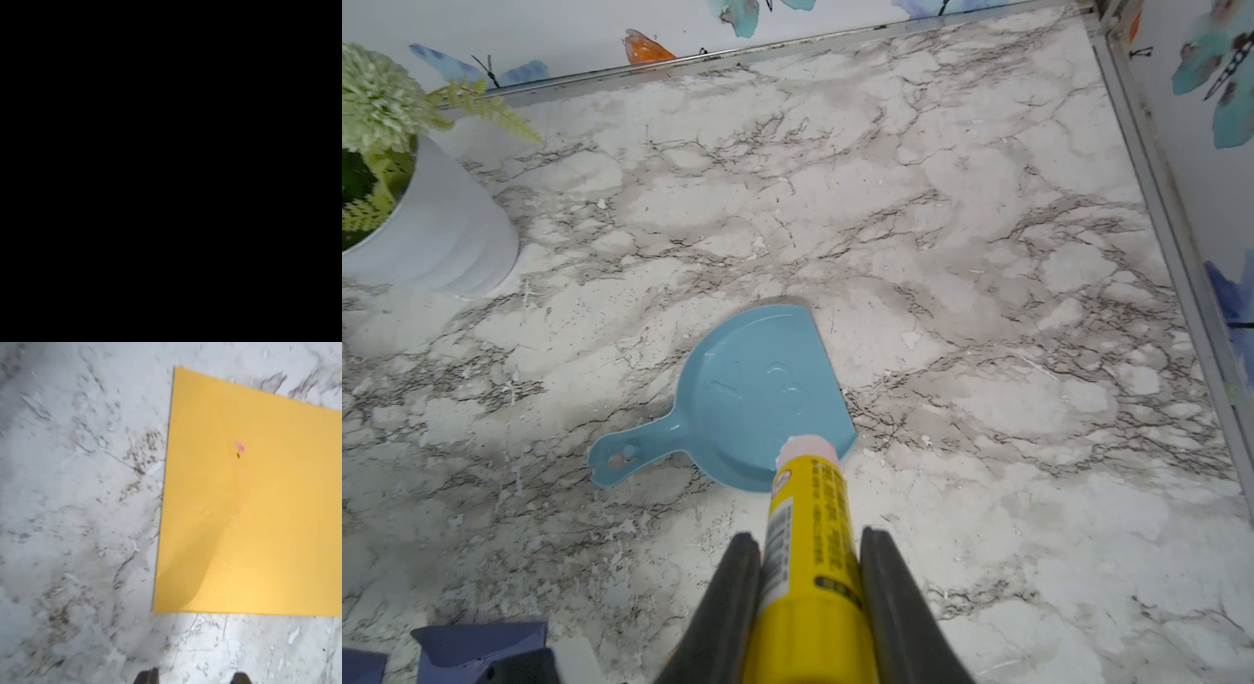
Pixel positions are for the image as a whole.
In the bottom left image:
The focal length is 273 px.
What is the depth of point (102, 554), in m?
0.120
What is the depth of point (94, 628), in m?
0.119
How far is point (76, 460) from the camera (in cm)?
11.8
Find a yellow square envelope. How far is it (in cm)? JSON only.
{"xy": [256, 516], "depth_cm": 14.0}
